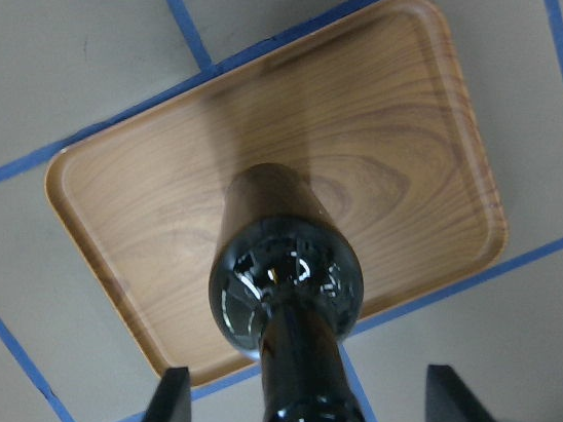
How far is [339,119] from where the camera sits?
351 mm

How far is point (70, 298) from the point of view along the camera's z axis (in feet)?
1.237

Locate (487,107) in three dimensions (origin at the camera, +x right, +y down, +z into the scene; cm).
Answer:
(15.4, -7.8, 36.0)

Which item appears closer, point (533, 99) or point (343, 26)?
point (343, 26)

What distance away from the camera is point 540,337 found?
426mm

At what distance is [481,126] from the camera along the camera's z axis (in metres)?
0.364

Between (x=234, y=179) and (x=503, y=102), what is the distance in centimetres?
21.0

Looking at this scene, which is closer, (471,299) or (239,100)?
(239,100)

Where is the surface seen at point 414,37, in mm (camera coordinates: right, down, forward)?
(94, -123, 338)

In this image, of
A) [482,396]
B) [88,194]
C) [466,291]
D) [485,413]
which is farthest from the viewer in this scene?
[482,396]

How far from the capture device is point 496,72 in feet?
1.157

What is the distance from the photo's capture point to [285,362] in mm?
153

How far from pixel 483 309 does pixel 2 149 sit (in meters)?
0.404

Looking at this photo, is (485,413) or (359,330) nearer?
(485,413)

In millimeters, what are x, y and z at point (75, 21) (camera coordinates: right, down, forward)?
(-139, -128, 318)

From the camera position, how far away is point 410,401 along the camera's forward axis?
0.436 metres

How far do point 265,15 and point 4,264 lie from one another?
272 mm

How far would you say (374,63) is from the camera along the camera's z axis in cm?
34.1

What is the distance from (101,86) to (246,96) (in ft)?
0.334

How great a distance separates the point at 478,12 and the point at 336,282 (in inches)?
9.66

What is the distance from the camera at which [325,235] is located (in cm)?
21.0

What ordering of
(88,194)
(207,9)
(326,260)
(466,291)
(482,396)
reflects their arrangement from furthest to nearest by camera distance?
(482,396) → (466,291) → (88,194) → (207,9) → (326,260)

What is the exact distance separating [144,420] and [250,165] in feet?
0.827
